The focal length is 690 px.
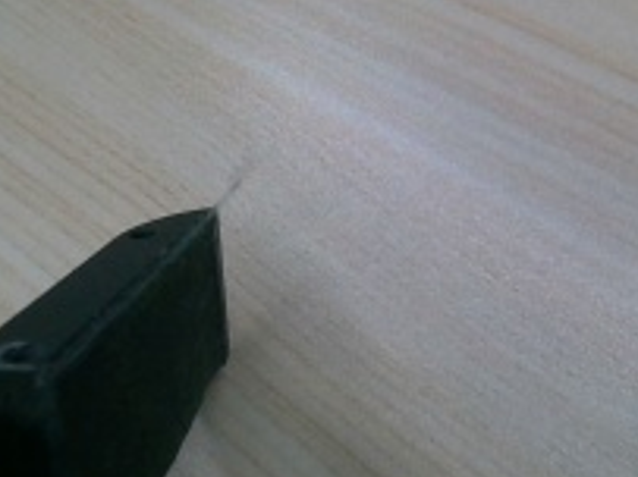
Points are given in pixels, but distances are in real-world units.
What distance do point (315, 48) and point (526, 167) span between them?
0.046m

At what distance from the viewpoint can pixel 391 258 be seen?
10.8cm

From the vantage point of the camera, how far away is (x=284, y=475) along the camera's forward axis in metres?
0.098

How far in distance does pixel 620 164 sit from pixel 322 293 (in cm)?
5.3

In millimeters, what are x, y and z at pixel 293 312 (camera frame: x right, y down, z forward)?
(-3, 11, 108)

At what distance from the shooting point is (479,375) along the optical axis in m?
0.098

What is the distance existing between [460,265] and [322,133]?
0.034m

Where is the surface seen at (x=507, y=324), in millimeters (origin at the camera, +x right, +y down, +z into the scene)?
(28, 13, 100)

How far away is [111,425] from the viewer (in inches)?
2.65

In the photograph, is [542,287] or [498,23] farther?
[498,23]

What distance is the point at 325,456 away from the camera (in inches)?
3.85

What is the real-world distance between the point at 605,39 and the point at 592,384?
64 mm

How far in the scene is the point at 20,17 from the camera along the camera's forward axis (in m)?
0.142

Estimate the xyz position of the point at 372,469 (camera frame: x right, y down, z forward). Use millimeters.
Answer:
(8, 31, 96)

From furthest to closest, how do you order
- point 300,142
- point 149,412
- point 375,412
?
point 300,142 → point 375,412 → point 149,412

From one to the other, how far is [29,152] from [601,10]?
0.106 m

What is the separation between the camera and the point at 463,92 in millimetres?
118

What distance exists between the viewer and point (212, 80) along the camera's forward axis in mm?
128

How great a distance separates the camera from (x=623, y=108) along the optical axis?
0.111m

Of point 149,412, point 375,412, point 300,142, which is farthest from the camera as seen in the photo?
point 300,142

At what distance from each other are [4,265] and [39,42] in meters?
0.045

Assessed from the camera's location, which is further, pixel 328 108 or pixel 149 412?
pixel 328 108

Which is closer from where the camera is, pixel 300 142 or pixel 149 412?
pixel 149 412
